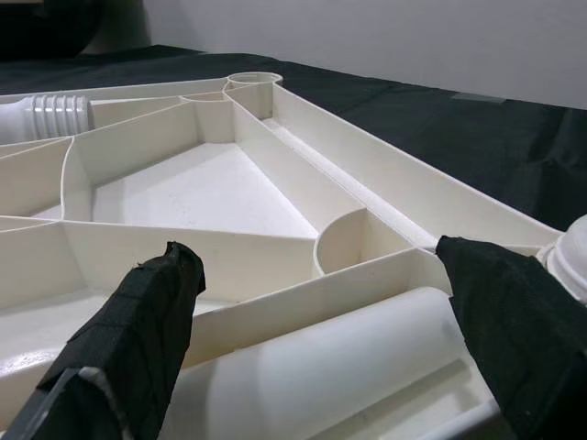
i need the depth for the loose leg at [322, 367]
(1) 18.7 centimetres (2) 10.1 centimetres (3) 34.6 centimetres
2
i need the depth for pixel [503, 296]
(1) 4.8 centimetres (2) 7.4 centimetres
2
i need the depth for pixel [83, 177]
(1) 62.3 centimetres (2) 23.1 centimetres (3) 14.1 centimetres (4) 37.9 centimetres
2
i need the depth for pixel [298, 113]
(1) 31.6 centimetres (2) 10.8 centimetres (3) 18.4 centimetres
1
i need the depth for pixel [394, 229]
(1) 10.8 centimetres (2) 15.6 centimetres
2
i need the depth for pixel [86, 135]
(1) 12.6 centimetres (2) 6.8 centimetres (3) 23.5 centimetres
3
